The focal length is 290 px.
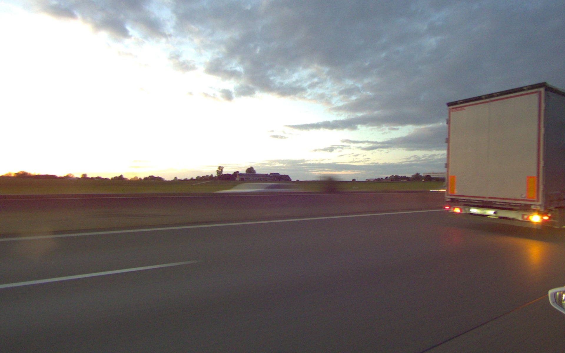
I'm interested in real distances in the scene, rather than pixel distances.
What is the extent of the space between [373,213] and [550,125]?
6388 millimetres

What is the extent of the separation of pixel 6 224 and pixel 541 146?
13.5 m

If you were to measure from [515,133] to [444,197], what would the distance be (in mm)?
2247

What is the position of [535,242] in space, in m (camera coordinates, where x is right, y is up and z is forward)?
(6.05, -1.49, 7.00)

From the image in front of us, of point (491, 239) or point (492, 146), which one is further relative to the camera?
point (492, 146)

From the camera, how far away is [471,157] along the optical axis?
298 inches

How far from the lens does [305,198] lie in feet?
38.1

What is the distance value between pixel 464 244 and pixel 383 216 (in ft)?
15.9

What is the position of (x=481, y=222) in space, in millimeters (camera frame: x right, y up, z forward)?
(6811, -1456, 10036)

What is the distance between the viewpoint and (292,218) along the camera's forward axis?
421 inches

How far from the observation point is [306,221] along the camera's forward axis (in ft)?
32.5

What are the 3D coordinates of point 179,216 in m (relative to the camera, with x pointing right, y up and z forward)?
(-3.30, -1.16, 9.09)

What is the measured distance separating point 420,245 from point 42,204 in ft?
30.9

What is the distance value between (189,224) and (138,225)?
1436 mm

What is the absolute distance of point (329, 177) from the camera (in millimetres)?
14749

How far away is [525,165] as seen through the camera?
696 centimetres

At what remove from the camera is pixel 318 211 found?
11780mm

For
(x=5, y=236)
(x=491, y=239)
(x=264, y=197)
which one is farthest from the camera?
(x=264, y=197)

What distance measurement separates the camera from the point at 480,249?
270 inches

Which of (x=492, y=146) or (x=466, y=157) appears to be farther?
(x=466, y=157)

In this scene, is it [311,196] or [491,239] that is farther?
[311,196]

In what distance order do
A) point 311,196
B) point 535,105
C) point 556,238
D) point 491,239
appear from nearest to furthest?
1. point 491,239
2. point 535,105
3. point 556,238
4. point 311,196

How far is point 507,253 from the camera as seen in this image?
257 inches
